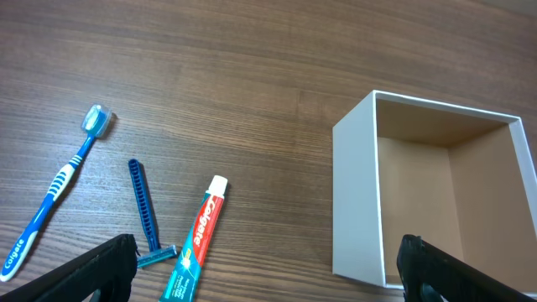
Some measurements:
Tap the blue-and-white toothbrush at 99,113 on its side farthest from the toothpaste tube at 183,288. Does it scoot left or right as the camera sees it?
right
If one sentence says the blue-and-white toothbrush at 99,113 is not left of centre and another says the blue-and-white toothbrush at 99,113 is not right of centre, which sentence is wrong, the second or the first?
the first
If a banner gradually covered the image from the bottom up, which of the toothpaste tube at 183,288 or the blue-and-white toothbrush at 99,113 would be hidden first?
the toothpaste tube
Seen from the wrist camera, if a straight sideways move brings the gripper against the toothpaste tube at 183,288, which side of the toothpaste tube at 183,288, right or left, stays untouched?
left
